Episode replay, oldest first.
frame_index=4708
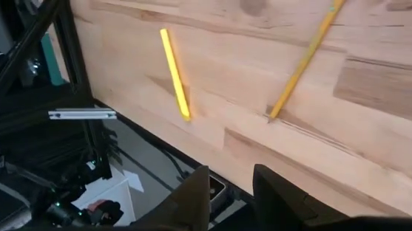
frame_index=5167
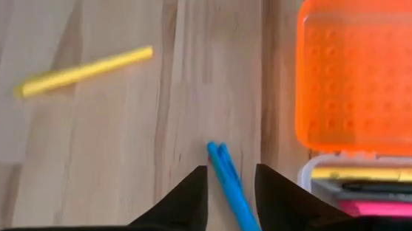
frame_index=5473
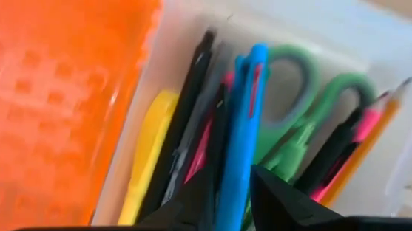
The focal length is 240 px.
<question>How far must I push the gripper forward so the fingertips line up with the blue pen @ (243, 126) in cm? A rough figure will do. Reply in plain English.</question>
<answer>Moving straight along its axis, the tool tip reaches the level of the blue pen @ (243, 126) after 1cm.</answer>
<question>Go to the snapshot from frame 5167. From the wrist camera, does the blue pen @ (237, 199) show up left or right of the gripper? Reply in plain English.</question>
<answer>For alignment with the blue pen @ (237, 199), the direction of travel is right.</answer>
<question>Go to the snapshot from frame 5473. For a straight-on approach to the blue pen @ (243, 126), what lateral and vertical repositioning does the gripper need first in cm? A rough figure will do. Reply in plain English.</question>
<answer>The sideways and vertical offset from the gripper's axis to the blue pen @ (243, 126) is 1cm right and 2cm up.</answer>
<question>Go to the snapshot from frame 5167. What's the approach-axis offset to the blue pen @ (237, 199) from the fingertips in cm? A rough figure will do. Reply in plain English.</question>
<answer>The approach-axis offset between the TCP and the blue pen @ (237, 199) is 7cm.</answer>
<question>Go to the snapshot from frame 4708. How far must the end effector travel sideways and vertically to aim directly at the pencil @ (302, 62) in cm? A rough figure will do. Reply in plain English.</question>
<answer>To line the gripper up with the pencil @ (302, 62), it should move 8cm right and 4cm up.</answer>
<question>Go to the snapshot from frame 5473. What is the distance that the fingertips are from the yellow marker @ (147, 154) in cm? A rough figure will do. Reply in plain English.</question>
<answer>Straight-line range from the fingertips to the yellow marker @ (147, 154): 5cm.</answer>
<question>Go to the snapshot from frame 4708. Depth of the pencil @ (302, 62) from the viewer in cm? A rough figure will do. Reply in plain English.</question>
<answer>The pencil @ (302, 62) is at a depth of 23cm.</answer>
